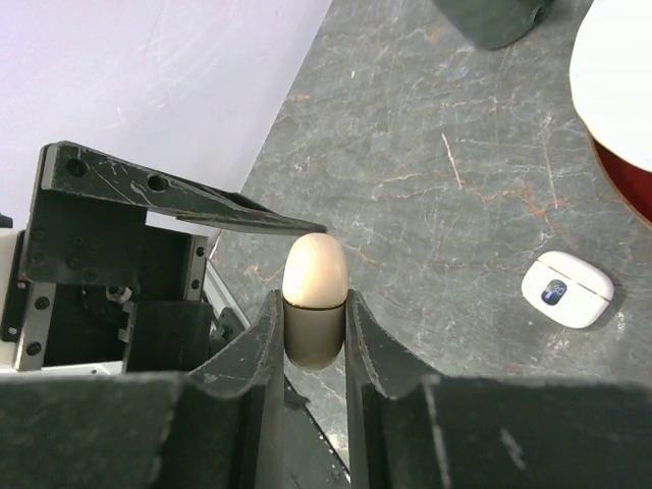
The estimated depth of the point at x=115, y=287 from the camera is 8 in.
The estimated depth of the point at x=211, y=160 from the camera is 29 in.
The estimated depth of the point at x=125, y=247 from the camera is 8 in.
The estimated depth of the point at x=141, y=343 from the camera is 8 in.
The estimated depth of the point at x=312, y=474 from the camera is 16 in.
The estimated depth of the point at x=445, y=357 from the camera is 14 in.
